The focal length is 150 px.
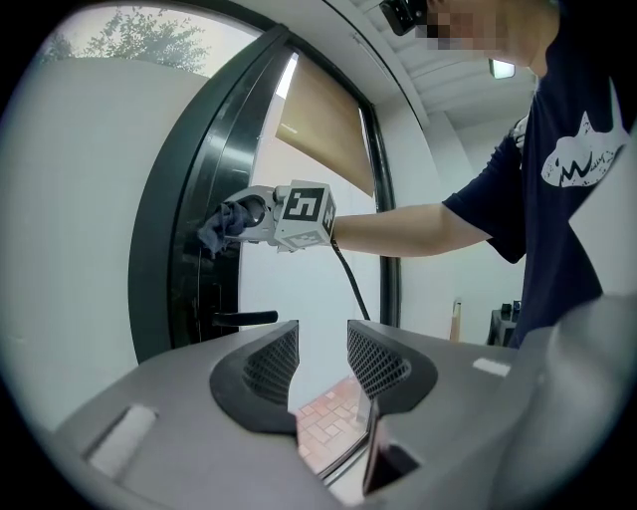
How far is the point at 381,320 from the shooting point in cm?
74.5

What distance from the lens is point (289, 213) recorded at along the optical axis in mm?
187

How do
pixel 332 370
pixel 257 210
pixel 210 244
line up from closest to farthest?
pixel 210 244, pixel 257 210, pixel 332 370

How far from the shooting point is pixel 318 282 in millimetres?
454

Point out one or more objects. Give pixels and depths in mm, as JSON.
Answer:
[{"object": "lever handle", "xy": [243, 319], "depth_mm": 228}]

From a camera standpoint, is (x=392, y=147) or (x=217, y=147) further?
(x=392, y=147)

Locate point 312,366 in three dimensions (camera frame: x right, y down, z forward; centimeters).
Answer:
(-2.5, 35.2, 40.1)

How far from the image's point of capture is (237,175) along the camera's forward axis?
284mm

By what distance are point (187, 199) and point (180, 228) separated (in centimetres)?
5.0

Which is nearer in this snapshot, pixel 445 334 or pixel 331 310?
pixel 331 310

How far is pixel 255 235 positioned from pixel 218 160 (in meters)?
0.185

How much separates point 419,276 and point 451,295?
7.97 inches

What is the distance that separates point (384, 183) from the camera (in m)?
0.832

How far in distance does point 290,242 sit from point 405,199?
2.875 feet

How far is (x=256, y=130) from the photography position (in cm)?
32.2

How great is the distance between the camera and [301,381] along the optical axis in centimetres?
36.7

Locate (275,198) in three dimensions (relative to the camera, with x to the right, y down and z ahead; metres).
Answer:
(-0.071, -0.086, 0.225)

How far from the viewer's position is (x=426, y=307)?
702 millimetres
